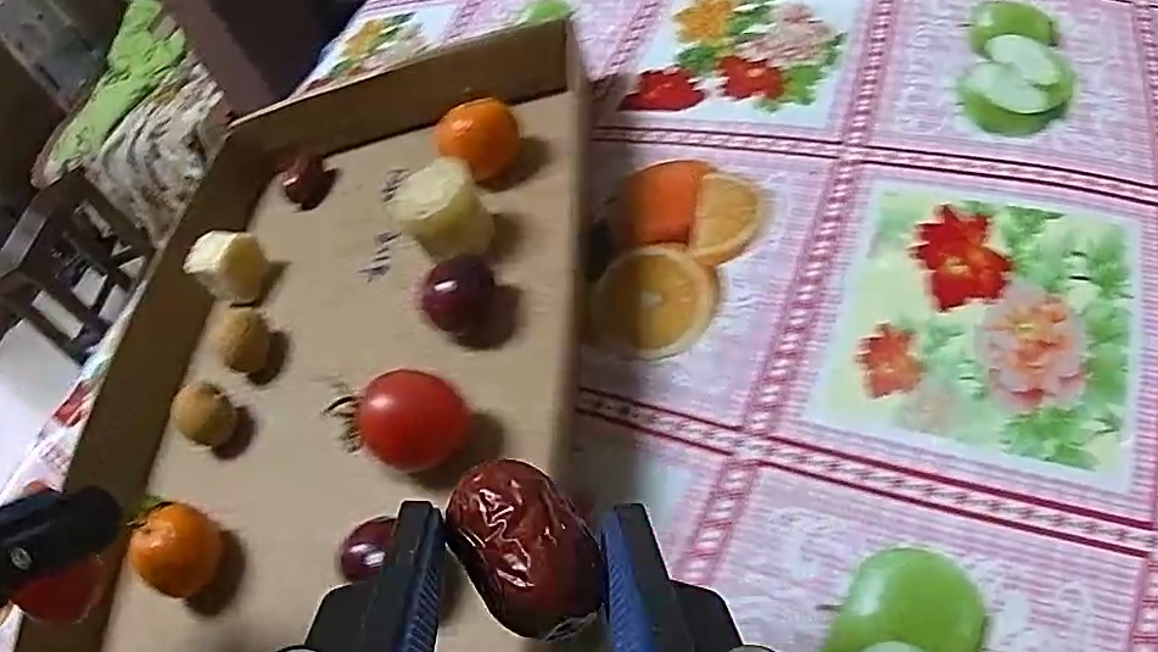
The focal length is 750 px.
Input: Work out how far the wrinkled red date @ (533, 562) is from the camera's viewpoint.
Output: 0.114 meters or so.
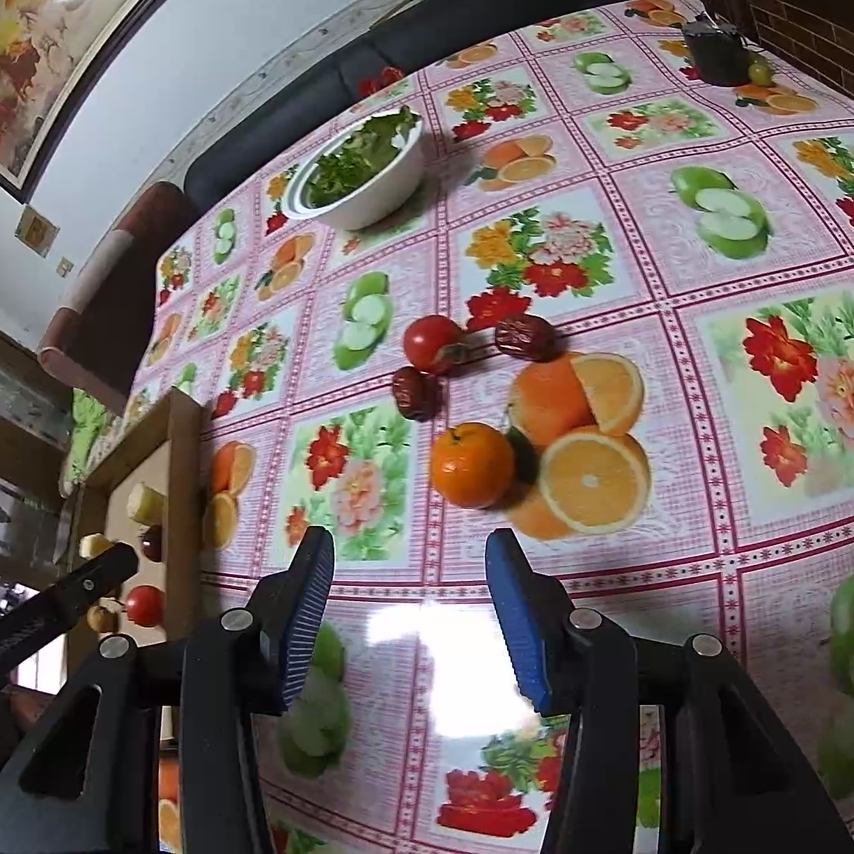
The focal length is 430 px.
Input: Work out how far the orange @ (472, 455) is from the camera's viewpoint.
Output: 0.166 meters or so.
